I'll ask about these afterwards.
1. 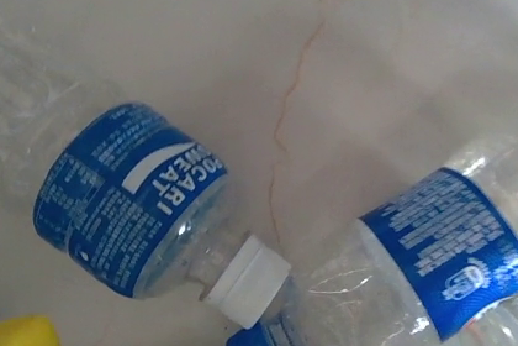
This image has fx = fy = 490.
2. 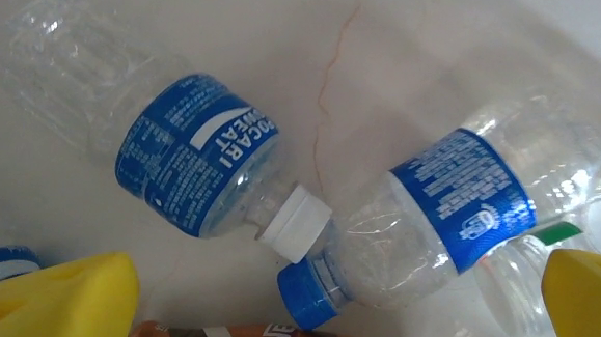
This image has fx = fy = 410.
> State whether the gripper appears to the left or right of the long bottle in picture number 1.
right
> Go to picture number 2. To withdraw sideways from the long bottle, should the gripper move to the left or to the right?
right
